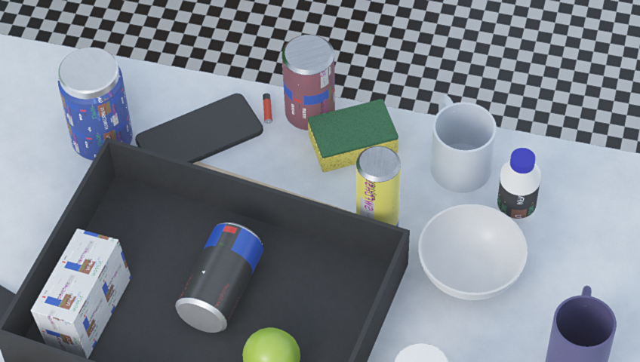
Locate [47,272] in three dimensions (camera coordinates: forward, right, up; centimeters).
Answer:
(197.2, -32.8, -11.0)

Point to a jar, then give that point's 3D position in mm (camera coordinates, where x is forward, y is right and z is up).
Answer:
[93,100], at (2017, -278, 99)

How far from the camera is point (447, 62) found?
303.9 centimetres

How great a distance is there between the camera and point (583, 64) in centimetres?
303.1

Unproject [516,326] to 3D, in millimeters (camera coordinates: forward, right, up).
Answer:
(1963, 235, -175)

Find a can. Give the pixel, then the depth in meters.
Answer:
(308, 78), 2.051 meters

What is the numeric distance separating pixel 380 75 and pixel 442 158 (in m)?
0.999

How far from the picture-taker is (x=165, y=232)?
6.719 ft

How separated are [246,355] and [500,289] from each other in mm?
309

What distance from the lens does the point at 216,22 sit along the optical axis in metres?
3.108

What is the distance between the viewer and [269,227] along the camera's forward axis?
2.050 meters

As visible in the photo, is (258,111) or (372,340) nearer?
(372,340)

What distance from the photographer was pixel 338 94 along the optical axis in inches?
118.08

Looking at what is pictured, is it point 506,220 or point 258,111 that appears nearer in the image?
point 506,220

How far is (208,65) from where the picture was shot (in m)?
3.046

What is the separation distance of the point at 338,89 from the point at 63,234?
43.43 inches

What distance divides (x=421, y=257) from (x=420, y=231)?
87 millimetres

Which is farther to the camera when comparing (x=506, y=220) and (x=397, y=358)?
(x=506, y=220)

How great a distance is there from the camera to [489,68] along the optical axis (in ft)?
9.940
